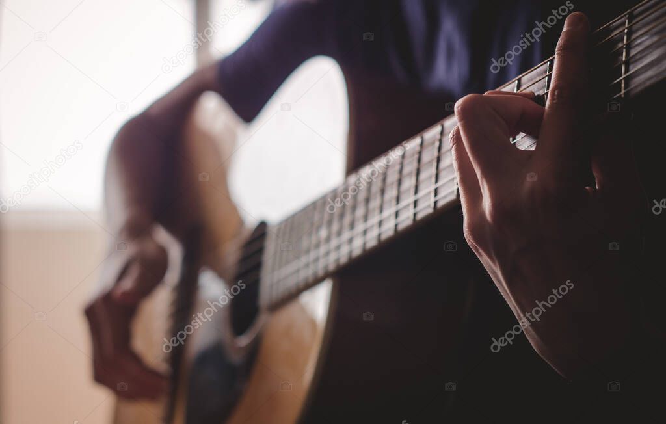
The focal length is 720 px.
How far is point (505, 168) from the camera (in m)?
0.358
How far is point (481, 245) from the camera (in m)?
0.373
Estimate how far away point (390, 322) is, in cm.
48.8
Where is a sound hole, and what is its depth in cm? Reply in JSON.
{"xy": [248, 282], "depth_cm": 60.4}
